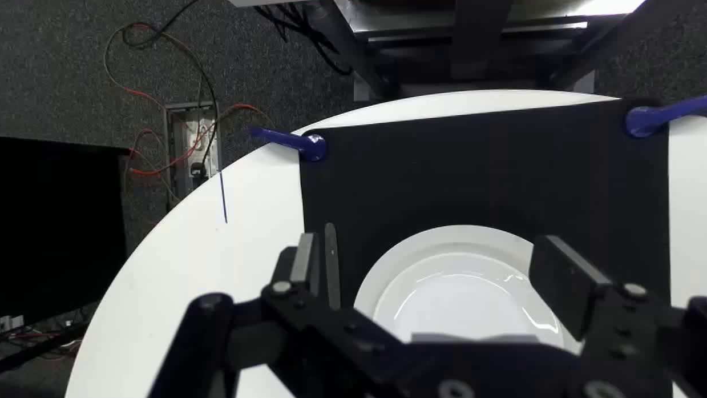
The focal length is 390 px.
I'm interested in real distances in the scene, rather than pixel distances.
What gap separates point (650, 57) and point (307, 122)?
94.7 cm

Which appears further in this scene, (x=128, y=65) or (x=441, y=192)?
(x=128, y=65)

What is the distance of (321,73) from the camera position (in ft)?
3.951

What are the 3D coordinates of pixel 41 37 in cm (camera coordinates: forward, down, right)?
(147.7, -61.8, -119.4)

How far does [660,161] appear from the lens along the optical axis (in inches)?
14.88

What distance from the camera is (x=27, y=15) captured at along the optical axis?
1.493 metres

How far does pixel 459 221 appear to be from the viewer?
0.422m

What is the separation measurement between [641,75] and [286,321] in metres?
1.269

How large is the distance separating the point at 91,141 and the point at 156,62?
0.405 meters

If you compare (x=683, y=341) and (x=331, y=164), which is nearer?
(x=683, y=341)

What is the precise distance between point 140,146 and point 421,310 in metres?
1.326

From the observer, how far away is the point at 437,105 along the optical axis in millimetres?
421

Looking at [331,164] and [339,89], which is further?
[339,89]

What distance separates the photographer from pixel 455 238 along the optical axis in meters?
0.405

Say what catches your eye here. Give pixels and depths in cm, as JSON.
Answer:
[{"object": "knife", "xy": [332, 266], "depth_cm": 45.6}]

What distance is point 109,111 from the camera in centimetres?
141.8

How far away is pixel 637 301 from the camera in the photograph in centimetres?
10.9

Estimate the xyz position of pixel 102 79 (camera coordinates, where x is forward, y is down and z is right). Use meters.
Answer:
(1.416, -0.439, -0.919)
